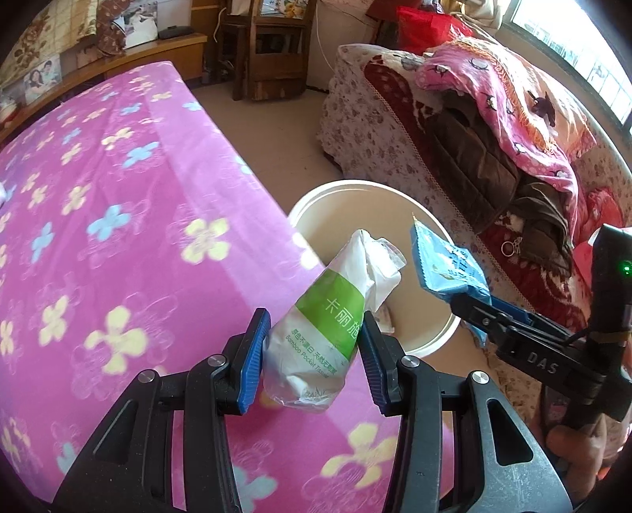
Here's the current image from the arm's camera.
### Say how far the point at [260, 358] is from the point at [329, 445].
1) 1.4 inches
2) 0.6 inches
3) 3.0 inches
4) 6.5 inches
3) 3.0 inches

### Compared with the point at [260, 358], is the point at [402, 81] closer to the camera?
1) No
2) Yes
1) No

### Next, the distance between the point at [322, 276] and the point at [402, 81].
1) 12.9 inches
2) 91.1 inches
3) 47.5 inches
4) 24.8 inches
4) 24.8 inches

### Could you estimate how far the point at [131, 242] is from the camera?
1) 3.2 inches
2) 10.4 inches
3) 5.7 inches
3) 5.7 inches

